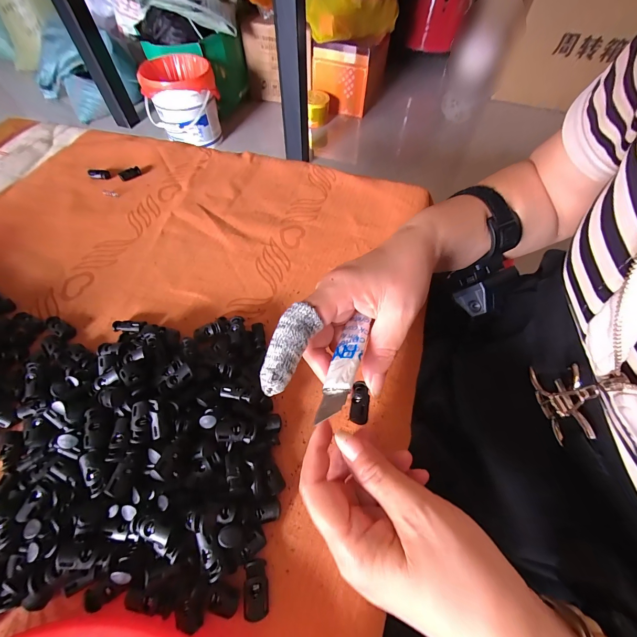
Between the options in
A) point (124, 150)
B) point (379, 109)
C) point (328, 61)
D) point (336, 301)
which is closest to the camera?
point (336, 301)

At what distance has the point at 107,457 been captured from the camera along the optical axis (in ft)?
0.638

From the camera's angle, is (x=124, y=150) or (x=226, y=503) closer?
(x=226, y=503)

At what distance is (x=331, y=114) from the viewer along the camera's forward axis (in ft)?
4.861

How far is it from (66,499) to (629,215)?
0.356m

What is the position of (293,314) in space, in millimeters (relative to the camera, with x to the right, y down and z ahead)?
(-15, -3, 181)

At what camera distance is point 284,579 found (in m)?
0.185

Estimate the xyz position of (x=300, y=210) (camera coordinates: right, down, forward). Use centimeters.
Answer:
(-2.2, -13.3, 37.2)

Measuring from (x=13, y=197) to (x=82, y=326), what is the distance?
24.7cm

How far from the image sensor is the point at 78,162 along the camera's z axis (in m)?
0.416

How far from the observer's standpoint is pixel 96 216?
363 millimetres

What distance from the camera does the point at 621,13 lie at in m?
1.256

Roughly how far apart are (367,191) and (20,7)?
6.716ft

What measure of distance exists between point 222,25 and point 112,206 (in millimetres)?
1303

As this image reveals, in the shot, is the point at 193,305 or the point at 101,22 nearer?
the point at 193,305

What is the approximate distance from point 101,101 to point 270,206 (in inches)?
60.27

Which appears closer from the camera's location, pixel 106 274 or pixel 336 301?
pixel 336 301

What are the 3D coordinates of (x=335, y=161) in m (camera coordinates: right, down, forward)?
(0.094, -0.886, 1.710)

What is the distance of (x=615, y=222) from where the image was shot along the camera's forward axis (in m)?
0.157

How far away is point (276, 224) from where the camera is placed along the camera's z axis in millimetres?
356

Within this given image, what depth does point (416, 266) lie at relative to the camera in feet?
0.664

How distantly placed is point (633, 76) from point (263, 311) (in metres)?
0.301

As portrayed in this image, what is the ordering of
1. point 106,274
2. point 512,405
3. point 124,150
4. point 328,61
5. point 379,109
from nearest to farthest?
point 512,405 → point 106,274 → point 124,150 → point 328,61 → point 379,109
